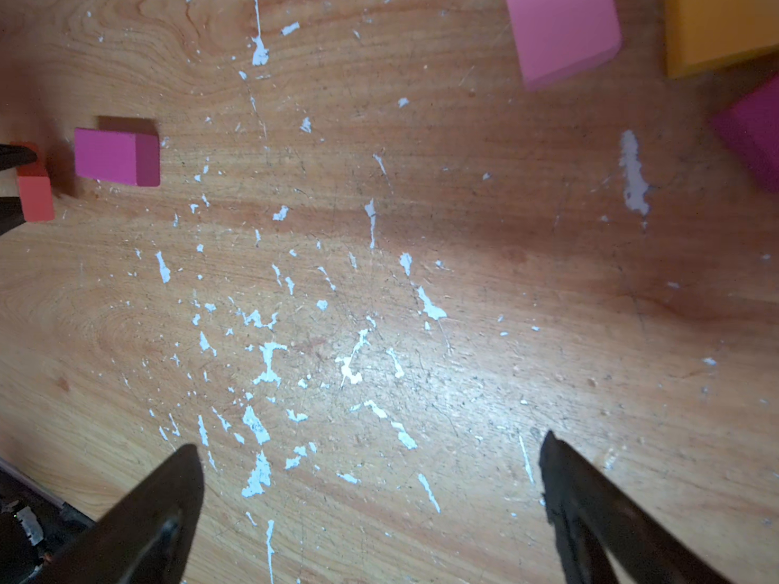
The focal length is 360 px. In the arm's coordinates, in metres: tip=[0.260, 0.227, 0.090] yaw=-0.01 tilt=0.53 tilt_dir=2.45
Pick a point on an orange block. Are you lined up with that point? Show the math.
Orange block: at (738, 9)
Going straight down, the gripper lands at: (445, 356)
Gap right in the image ≈ 0.083 m
Gap up in the image ≈ 0.116 m
Image right, in the arm's axes = (cos(yaw), sin(yaw)) = (cos(-0.01), sin(-0.01)) = (1.000, -0.010)
Image up, in the arm's axes = (-sin(yaw), cos(yaw)) = (0.010, 1.000)
Move = gap right · image right + gap up · image up = 0.083 · (1.000, -0.010) + 0.116 · (0.010, 1.000) = (0.084, 0.115) m
Target = tip + move = (0.260, 0.227) + (0.084, 0.115) = (0.344, 0.342) m
Length of the move = √(0.084² + 0.115²) = 0.142 m
Lined up (within 0.02 m)? 0.142 ≥ 0.02, so no
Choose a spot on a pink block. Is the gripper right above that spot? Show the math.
Pink block: at (562, 15)
Going straight down, the gripper lands at: (445, 356)
Gap right in the image ≈ 0.039 m
Gap up in the image ≈ 0.122 m
Image right, in the arm's axes = (cos(yaw), sin(yaw)) = (cos(-0.01), sin(-0.01)) = (1.000, -0.010)
Image up, in the arm's axes = (-sin(yaw), cos(yaw)) = (0.010, 1.000)
Move = gap right · image right + gap up · image up = 0.039 · (1.000, -0.010) + 0.122 · (0.010, 1.000) = (0.040, 0.122) m
Target = tip + move = (0.260, 0.227) + (0.040, 0.122) = (0.300, 0.349) m
Length of the move = √(0.040² + 0.122²) = 0.128 m
Lined up (within 0.02 m)? 0.128 ≥ 0.02, so no
